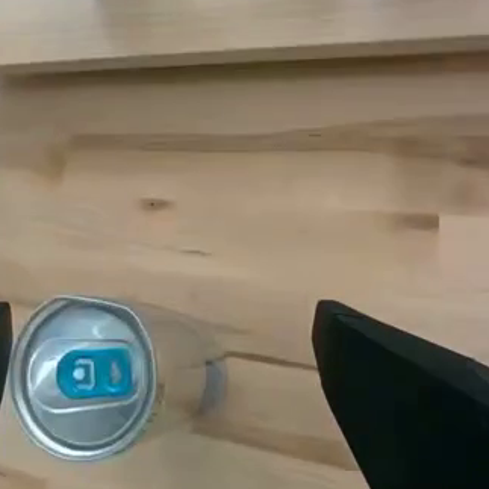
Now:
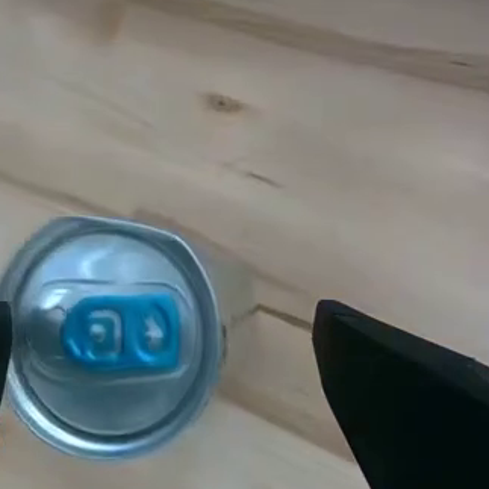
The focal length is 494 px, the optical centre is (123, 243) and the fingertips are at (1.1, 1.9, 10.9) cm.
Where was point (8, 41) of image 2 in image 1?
out of view
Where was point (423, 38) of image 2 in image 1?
[284, 124]
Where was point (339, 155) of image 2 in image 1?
[246, 220]
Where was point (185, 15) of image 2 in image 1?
[111, 149]
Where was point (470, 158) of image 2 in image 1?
[338, 198]
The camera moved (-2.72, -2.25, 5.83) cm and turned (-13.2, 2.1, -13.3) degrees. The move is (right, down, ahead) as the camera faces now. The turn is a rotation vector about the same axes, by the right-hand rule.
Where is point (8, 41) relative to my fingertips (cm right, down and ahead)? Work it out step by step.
Match in image 1: out of view, so can't triangulate
Depth ≈ 27.4 cm
Right of the camera = (x - centre x) × depth / focal length = (8 - 123) × 27.4 / 494 = -6.4 cm
Down from the camera = (y - centre y) × depth / focal length = (41 - 243) × 27.4 / 494 = -11.2 cm
From the fingertips = (right, down, depth) - fingertips = (-6.4, -11.2, 27.4) - (1.1, 1.9, 10.9) = (-7.5, -13.1, 16.5) cm
Would closing now pinch that exact spot? no
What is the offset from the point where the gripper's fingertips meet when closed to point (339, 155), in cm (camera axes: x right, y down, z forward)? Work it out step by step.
Match in image 1: (246, 220)
Lens distortion: small
Without the rotation = (246, 220) rotated by (13.2, -2.1, 13.3) degrees = (246, 132)
Disparity in x = 246 - 339 = -93 px
Pixels from centre = 246 - 123 = 123 px
Depth = (focal length × move right - pixels from centre × move ahead) / disparity = (494 × (-2.72) - 123 × 5.83) / (-93) = (-1343.68 - 717.09) / (-93) = -2060.77 / (-93) = 22.2 cm
Right of the camera = (x - centre x) × depth / focal length = (339 - 123) × 22.2 / 494 = 9.7 cm
Down from the camera = (y - centre y) × depth / focal length = (155 - 243) × 22.2 / 494 = -4.0 cm
From the fingertips = (right, down, depth) - fingertips = (9.7, -4.0, 22.2) - (1.1, 1.9, 10.9) = (8.6, -5.9, 11.3) cm
Would closing now pinch that exact spot? no
